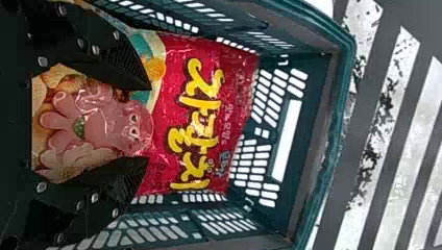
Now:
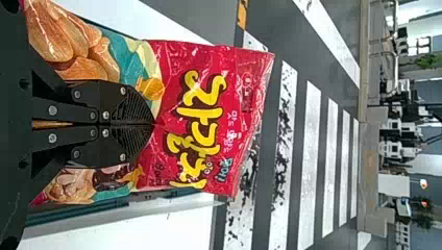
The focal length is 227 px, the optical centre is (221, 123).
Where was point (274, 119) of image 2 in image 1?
[374, 103]
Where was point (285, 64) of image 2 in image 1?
[403, 31]
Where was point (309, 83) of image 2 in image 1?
[434, 61]
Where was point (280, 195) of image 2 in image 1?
[361, 195]
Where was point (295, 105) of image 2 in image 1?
[406, 89]
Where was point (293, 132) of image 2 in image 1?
[395, 123]
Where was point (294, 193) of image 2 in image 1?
[380, 193]
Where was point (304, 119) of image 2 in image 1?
[415, 109]
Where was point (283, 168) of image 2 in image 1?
[371, 164]
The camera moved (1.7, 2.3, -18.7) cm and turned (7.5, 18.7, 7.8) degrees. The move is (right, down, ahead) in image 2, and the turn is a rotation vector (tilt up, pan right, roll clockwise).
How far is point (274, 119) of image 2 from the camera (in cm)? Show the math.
In image 1: (374, 103)
Lens distortion: small
Corrected for the turn = (374, 103) rotated by (-7.5, -18.7, -7.8) degrees = (281, 121)
Shift in x = 281 - 274 = 7 px, too small to triangulate
Estimated depth ≈ 237.4 cm
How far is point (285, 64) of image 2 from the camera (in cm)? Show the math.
In image 1: (403, 31)
Lens distortion: small
Corrected for the turn = (403, 31) rotated by (-7.5, -18.7, -7.8) degrees = (290, 61)
Shift in x = 290 - 285 = 5 px, too small to triangulate
Estimated depth ≈ 255.6 cm
